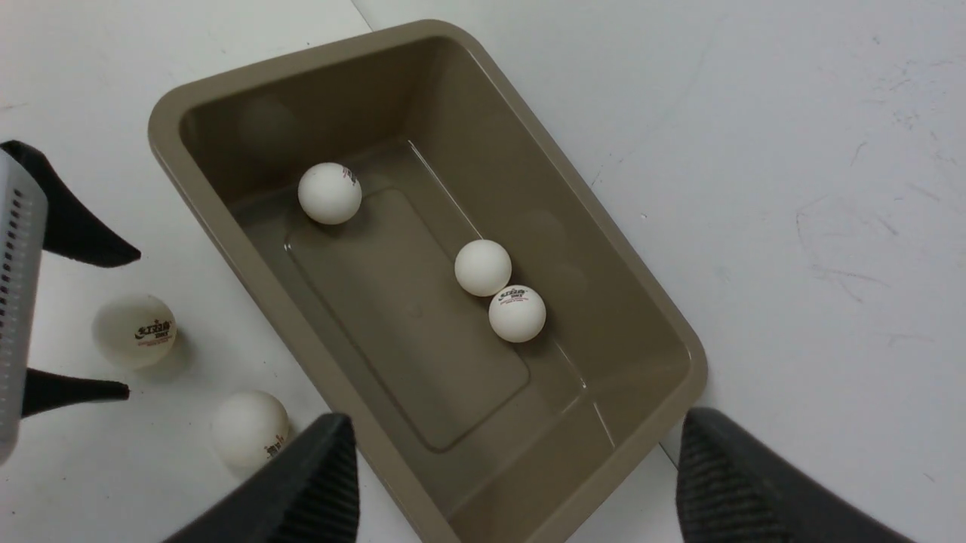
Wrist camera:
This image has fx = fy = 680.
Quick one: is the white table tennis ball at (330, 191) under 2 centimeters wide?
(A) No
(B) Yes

A

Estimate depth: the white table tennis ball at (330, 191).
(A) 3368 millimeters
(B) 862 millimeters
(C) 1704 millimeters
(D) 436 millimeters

D

